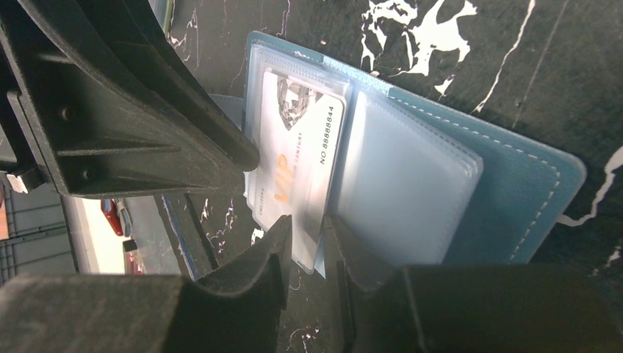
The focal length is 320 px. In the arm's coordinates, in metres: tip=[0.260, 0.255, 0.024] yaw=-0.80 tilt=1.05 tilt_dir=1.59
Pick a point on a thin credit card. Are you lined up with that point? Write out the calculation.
Thin credit card: pixel (301, 117)
Where the gripper would land if lowered straight down: (311, 219)
Error right in the picture ~ -0.004 m
Error up in the picture ~ 0.047 m
Picture right, in the arm's axes = (cos(yaw), sin(yaw)) = (cos(-0.80), sin(-0.80)) = (0.697, -0.717)
Picture up, in the arm's axes = (-sin(yaw), cos(yaw)) = (0.717, 0.697)
Move = error right * picture right + error up * picture up = -0.004 * (0.697, -0.717) + 0.047 * (0.717, 0.697) = (0.031, 0.036) m
Target = tip + move = (0.260, 0.255) + (0.031, 0.036) = (0.291, 0.291) m
Length of the move = sqrt(0.031**2 + 0.036**2) = 0.048 m
Lined up (within 0.02 m)? 0.048 >= 0.02, so no
